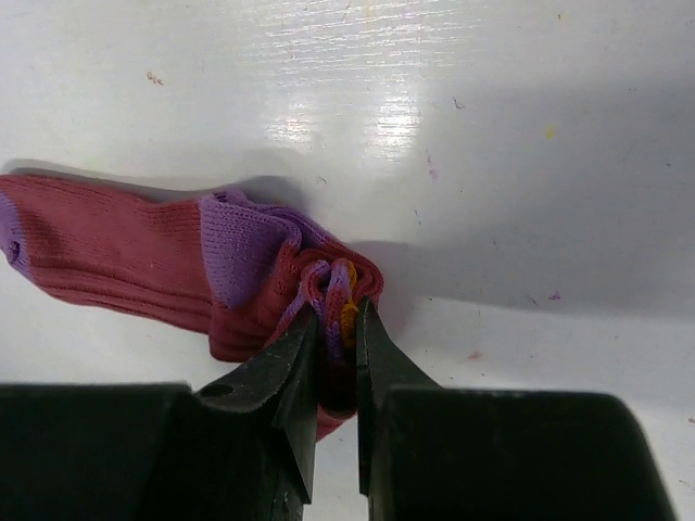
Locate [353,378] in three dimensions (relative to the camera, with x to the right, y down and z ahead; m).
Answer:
(-0.001, 0.023, 0.081)

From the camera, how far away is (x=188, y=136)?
0.484 ft

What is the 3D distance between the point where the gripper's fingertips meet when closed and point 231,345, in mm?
60

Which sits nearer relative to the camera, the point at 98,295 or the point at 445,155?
the point at 445,155

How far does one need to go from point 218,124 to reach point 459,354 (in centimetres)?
12.0

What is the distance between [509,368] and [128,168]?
0.549 feet

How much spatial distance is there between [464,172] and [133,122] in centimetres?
11.9

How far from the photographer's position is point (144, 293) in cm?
19.8

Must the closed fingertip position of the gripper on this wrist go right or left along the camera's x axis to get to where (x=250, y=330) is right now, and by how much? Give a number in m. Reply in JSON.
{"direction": "left", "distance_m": 0.037}

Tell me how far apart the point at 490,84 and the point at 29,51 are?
159 mm

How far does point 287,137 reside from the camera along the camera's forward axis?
13.3 centimetres

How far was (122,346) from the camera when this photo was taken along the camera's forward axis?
27.8cm

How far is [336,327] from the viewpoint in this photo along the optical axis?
0.416 feet

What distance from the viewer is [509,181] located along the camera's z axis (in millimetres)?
116

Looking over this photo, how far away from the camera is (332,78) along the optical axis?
4.58 inches

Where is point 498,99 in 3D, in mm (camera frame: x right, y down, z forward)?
(35, -39, 104)

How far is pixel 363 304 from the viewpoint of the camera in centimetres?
13.5

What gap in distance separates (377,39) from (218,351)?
0.460ft

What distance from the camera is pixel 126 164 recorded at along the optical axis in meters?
0.168

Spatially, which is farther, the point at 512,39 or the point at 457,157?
the point at 457,157

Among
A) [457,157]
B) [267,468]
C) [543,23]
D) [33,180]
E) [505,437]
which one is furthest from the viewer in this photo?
[33,180]

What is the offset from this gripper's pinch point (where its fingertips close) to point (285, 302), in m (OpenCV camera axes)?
(-0.020, -0.003, 0.006)

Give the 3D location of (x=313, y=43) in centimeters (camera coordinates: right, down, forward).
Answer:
(-1.1, -5.7, 11.3)

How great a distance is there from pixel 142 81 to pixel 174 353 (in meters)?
0.168

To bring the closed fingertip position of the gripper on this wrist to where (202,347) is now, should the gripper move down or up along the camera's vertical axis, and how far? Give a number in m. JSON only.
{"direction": "down", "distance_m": 0.032}

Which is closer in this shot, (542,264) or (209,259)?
(542,264)

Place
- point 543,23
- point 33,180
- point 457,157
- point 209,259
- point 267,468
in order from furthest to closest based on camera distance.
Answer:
1. point 33,180
2. point 209,259
3. point 457,157
4. point 543,23
5. point 267,468
